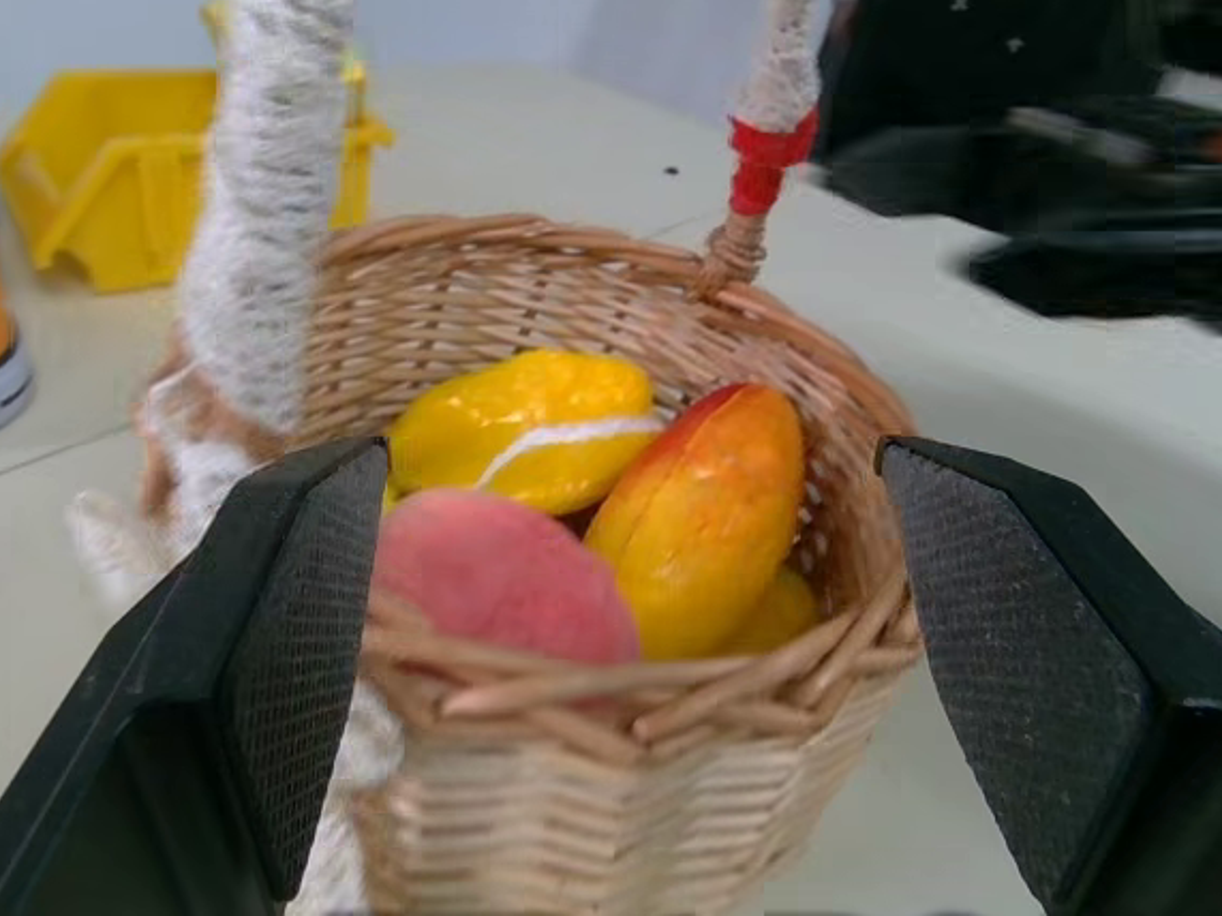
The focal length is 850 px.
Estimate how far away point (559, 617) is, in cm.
18.3
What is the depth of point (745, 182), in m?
0.255
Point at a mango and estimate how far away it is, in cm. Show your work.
Location: (694, 529)
Edge pixels: (640, 457), (771, 580)
Span in pixels = sqrt((771 - 640)^2 + (580 - 457)^2) = 180 px
True span ≈ 4.9 cm
Depth = focal length * true span / span in pixels = 850 * 4.9 / 180 = 23.1 cm
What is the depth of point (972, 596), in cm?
8.2
